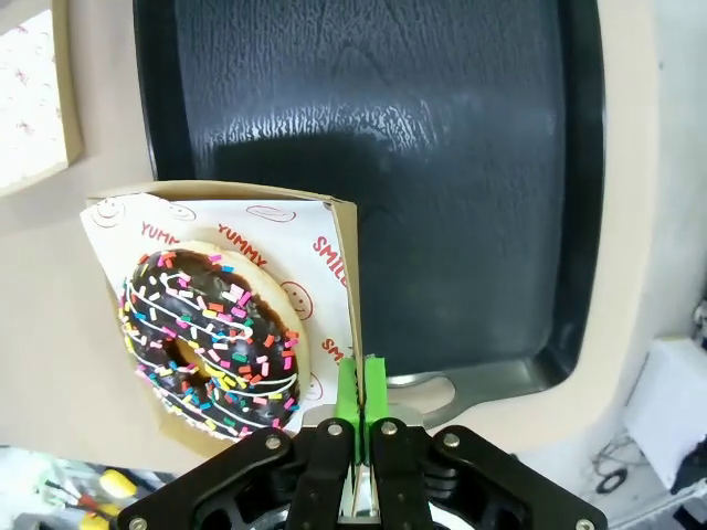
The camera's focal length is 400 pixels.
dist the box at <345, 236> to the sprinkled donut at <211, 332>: 6.4 centimeters
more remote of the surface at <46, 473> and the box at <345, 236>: the surface at <46, 473>
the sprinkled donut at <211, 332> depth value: 14.6 centimeters
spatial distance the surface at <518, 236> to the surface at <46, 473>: 90.2 centimeters
